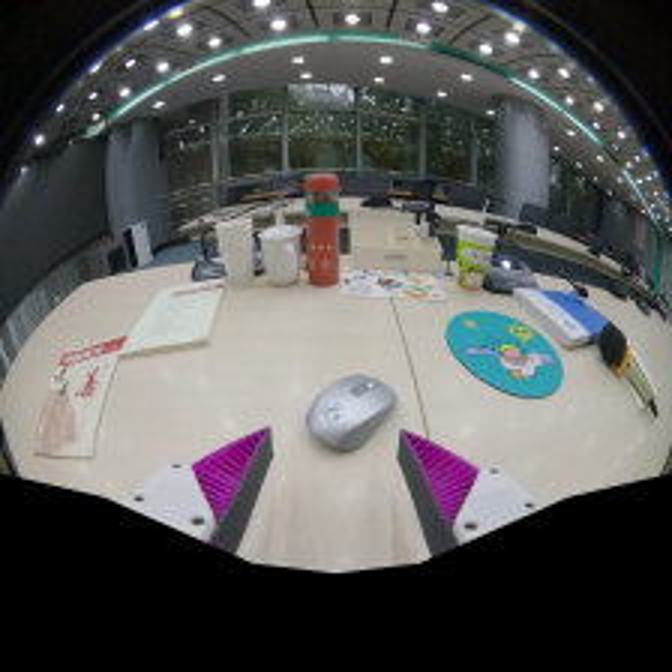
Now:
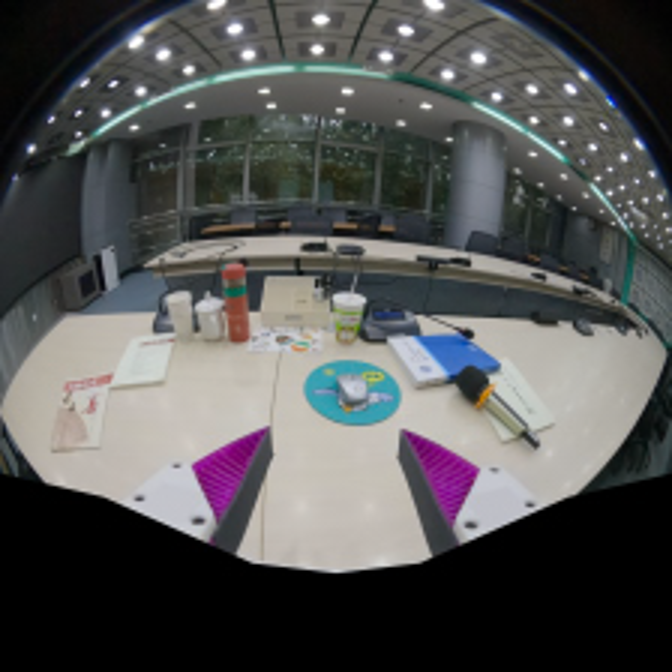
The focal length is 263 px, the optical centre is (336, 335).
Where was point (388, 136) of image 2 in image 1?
[428, 108]
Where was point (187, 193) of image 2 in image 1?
[222, 166]
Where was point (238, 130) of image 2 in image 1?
[271, 103]
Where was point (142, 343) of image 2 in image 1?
[175, 293]
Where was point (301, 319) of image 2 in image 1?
[405, 260]
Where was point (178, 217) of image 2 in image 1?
[214, 189]
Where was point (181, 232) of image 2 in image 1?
[219, 202]
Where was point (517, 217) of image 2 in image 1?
[556, 196]
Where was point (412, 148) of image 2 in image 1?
[452, 122]
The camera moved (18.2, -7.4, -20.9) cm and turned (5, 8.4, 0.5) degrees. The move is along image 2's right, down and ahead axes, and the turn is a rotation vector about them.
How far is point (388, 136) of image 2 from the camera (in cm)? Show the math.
In image 1: (428, 108)
Lens distortion: too large to triangulate
Depth: about 431.3 cm
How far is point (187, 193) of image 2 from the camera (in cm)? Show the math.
In image 1: (222, 166)
Lens distortion: too large to triangulate
Depth: about 405.9 cm
